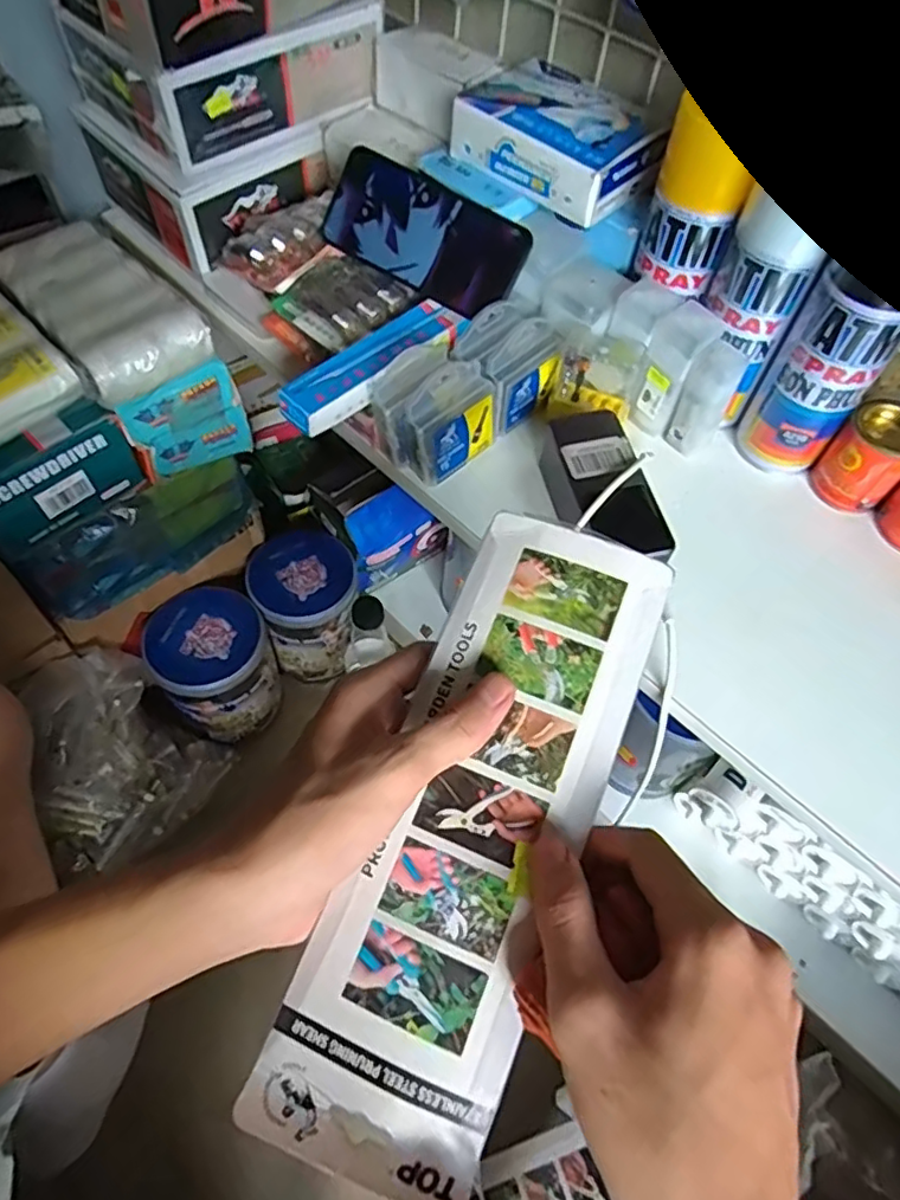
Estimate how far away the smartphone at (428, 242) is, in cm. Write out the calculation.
Opposite edges: (335, 188), (513, 286)
Real size across the line of sight ≈ 16.0 cm
Size in the image = √((513 - 335)² + (286 - 188)²) = 203 px
Focal length ≈ 670 px
Depth = focal length · real size / size in the image = 670 · 16.0 / 203 = 52.8 cm
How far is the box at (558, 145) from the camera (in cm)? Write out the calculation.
Opposite edges: (464, 89), (639, 188)
Real size across the line of sight ≈ 15.8 cm
Size in the image = √((639 - 464)² + (188 - 89)²) = 201 px
Depth = focal length · real size / size in the image = 670 · 15.8 / 201 = 52.7 cm
